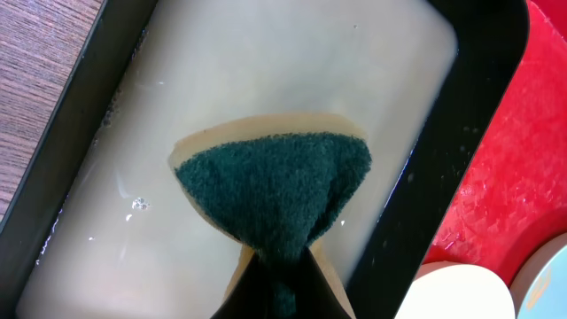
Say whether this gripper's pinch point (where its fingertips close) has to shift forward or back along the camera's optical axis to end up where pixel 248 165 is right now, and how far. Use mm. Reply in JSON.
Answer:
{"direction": "back", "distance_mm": 18}

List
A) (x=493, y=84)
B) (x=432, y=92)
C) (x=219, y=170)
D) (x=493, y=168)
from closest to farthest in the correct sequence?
(x=219, y=170), (x=493, y=84), (x=432, y=92), (x=493, y=168)

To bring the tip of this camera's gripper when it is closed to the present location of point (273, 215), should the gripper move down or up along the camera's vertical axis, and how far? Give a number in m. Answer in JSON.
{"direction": "up", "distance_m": 0.019}

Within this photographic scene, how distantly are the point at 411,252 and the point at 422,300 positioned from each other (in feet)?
0.255

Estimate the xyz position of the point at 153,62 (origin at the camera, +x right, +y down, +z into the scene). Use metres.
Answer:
(-0.060, -0.045, 0.132)

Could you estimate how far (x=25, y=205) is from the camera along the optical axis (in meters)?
0.098

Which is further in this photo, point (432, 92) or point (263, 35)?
point (432, 92)

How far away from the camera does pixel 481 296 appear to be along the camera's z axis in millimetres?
233

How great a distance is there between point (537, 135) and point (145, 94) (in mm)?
300

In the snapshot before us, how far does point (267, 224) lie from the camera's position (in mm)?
78

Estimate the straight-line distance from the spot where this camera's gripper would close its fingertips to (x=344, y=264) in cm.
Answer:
10.9

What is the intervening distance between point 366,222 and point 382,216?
12 mm

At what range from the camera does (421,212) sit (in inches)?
6.77

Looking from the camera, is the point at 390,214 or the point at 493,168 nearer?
the point at 390,214

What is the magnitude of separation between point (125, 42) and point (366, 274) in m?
0.183

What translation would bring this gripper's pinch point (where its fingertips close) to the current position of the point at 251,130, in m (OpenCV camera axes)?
(-0.016, -0.050, 0.057)

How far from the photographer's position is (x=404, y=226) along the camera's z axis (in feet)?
0.580

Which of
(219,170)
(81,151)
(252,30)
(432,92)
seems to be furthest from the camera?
(432,92)

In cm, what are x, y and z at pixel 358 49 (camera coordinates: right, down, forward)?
(4.4, -6.5, 16.7)

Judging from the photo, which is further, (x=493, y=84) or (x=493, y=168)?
(x=493, y=168)

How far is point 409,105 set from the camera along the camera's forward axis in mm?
187

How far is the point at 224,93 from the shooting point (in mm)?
146

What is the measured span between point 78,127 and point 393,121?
0.551 ft

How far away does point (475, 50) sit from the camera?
181 mm

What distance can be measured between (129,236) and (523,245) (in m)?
0.325

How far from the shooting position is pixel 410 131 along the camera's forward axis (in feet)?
0.624

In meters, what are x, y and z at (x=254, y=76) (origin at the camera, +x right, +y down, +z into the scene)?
(-0.015, -0.044, 0.150)
